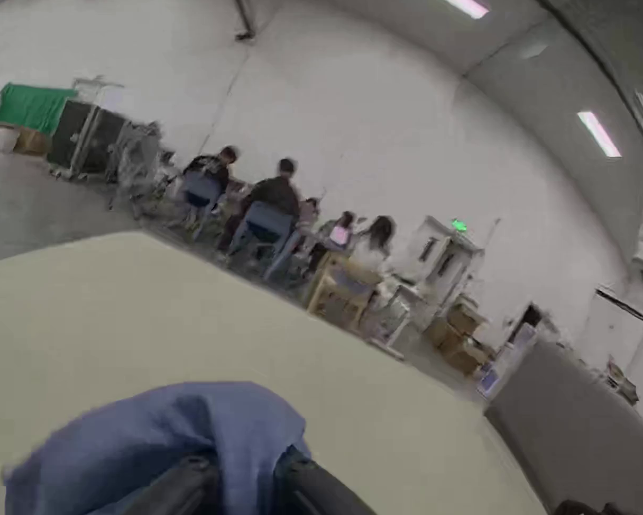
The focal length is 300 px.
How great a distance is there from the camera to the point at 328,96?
5.60 metres

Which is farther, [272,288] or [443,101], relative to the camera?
[443,101]

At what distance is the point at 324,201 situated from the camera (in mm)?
5900

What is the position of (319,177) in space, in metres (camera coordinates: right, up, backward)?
(0.005, 1.569, -5.827)

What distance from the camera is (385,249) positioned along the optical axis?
9.476 ft

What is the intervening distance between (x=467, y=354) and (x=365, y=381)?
197.26 inches

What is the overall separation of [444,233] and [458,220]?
1.389ft

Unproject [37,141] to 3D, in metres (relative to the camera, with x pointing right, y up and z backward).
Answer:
(-5.842, 3.017, -4.281)

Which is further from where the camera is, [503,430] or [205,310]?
[503,430]

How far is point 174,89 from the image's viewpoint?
527.1 cm

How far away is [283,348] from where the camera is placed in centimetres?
85.0

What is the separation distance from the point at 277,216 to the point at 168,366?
2460 millimetres

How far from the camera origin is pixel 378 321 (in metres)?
4.76

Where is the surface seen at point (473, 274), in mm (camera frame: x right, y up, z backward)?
(3483, -240, -6442)

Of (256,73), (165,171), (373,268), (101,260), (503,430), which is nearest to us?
(101,260)

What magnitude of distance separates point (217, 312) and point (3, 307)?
0.59 meters

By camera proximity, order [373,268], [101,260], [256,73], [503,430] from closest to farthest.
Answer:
[101,260]
[503,430]
[373,268]
[256,73]

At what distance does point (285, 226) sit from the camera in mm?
2939

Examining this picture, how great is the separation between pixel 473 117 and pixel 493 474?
701.1cm

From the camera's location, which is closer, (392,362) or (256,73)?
(392,362)

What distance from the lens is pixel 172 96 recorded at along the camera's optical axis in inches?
208.23

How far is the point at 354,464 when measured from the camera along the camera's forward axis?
506 millimetres

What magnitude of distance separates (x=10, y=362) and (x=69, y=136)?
4.95m
